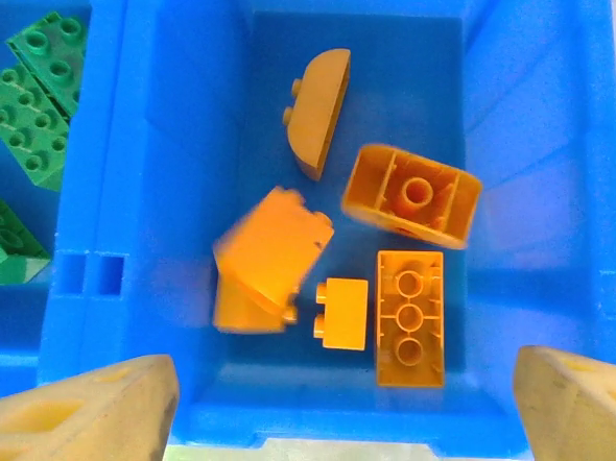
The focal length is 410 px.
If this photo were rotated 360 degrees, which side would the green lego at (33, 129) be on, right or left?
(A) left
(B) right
A
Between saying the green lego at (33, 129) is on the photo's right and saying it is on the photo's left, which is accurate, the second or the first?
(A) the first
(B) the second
B
